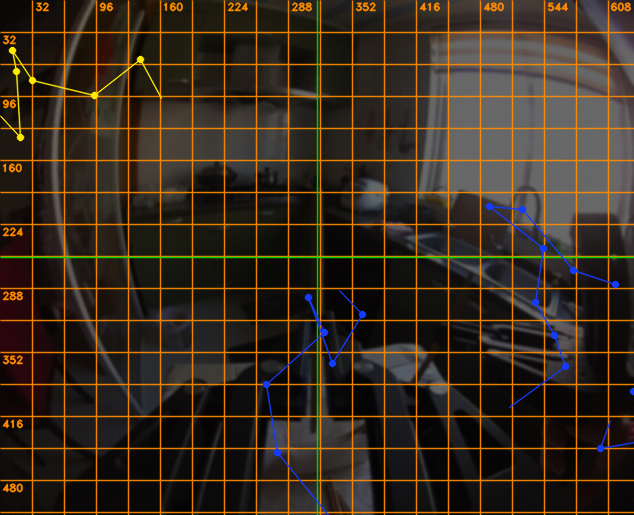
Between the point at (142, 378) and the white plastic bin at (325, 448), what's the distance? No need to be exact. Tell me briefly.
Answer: About 133 centimetres apart.
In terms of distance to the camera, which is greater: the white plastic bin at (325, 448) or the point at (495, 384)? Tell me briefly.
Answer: My answer is the white plastic bin at (325, 448).
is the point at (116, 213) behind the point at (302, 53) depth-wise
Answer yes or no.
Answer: no
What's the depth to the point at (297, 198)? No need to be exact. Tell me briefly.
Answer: Depth: 179 centimetres.
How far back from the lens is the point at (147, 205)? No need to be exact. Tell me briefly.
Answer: About 138 centimetres.
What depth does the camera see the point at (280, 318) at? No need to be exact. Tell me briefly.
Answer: That's 174 centimetres.
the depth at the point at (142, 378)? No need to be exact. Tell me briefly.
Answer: That's 99 centimetres.
